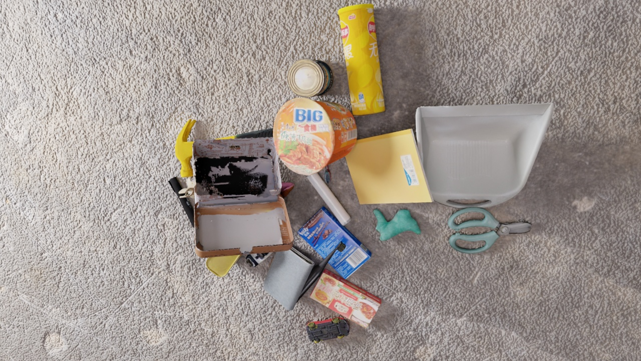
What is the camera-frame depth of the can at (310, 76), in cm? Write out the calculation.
Edges: (287, 78), (333, 78)
Actual size across the line of sight: about 9.3 cm
Size in the image = 333 - 287 = 46 px
Focal length: about 460 px
Depth = focal length * actual size / size in the image = 460 * 9.3 / 46 = 93.0 cm
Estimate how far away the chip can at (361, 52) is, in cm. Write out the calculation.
Edges: (355, 4), (368, 114)
Actual size across the line of sight: about 22.3 cm
Size in the image = sqrt((368 - 355)^2 + (114 - 4)^2) = 111 px
Depth = focal length * actual size / size in the image = 460 * 22.3 / 111 = 92.4 cm
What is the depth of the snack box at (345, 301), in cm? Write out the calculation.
Edges: (317, 283), (375, 315)
Actual size across the line of sight: about 15.6 cm
Size in the image = sqrt((375 - 317)^2 + (315 - 283)^2) = 66 px
Depth = focal length * actual size / size in the image = 460 * 15.6 / 66 = 108.7 cm
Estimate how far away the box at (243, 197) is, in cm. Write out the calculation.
Edges: (243, 138), (243, 253)
Actual size across the line of sight: about 22.9 cm
Size in the image = 253 - 138 = 115 px
Depth = focal length * actual size / size in the image = 460 * 22.9 / 115 = 91.6 cm
